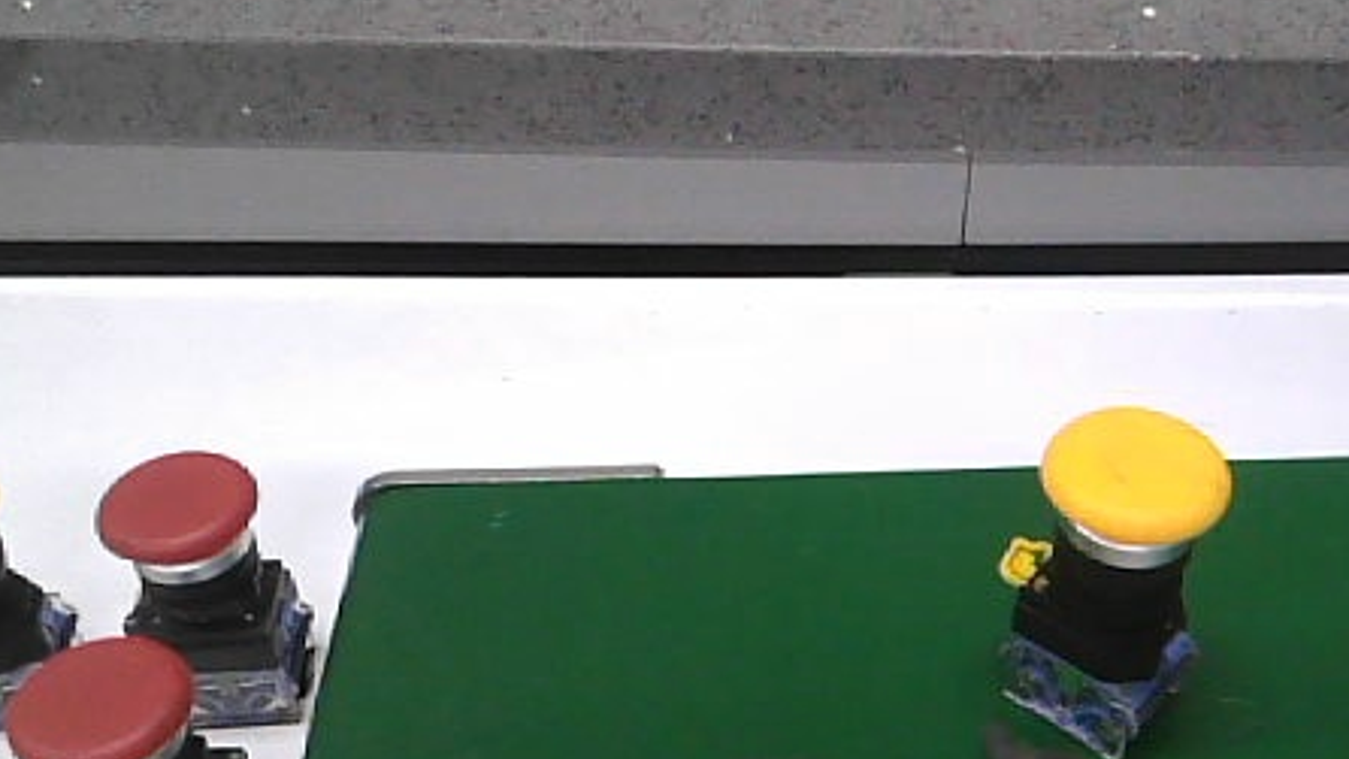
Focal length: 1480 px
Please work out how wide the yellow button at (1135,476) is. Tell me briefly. 38 mm or so.
